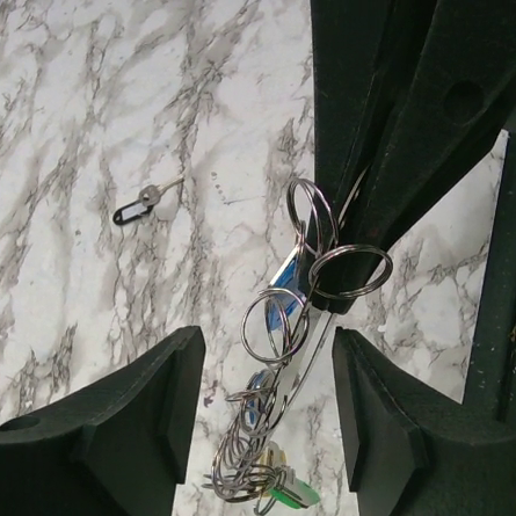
Prompt: What horizontal direction, left or right, takes the small dark clip near [146, 203] to the blue-headed key near [286, 275] in this picture?
Response: right

Prompt: Would the fingertips go beyond being level with the small dark clip near [146, 203] if the gripper moved 20 cm the way it points?
Response: no

